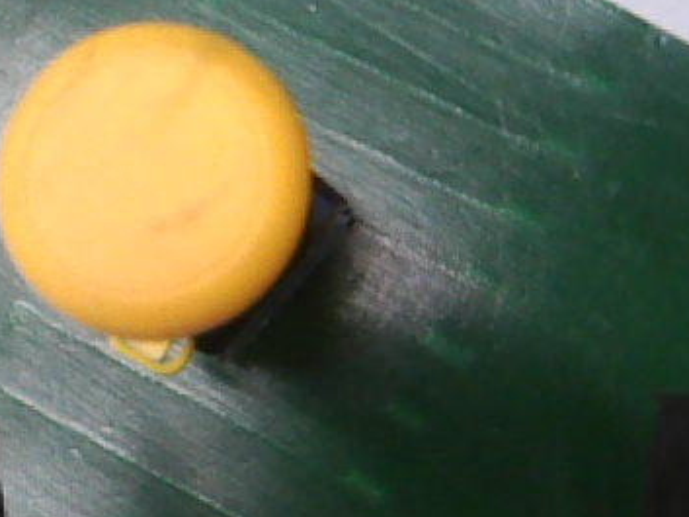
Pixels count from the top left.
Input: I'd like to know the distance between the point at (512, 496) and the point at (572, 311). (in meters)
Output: 0.04
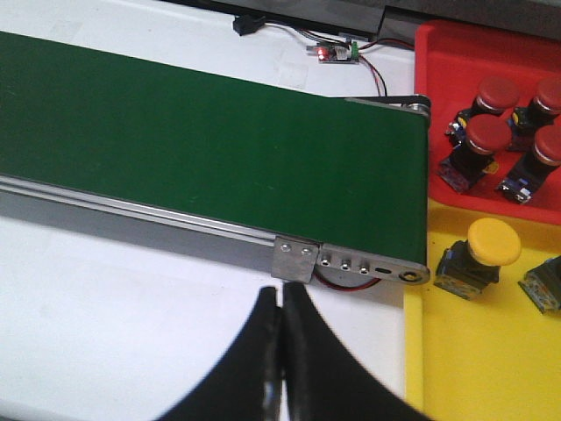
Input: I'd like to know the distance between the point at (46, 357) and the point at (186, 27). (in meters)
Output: 0.40
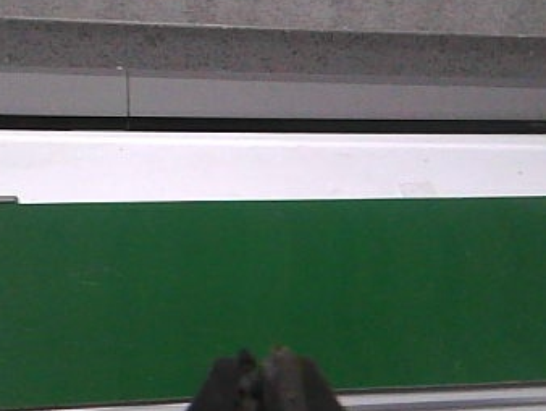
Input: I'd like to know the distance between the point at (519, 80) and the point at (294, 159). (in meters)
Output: 0.20
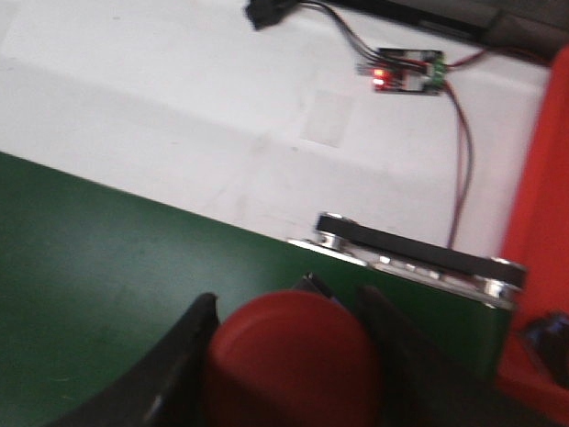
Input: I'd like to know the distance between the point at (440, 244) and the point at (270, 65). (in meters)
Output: 0.18
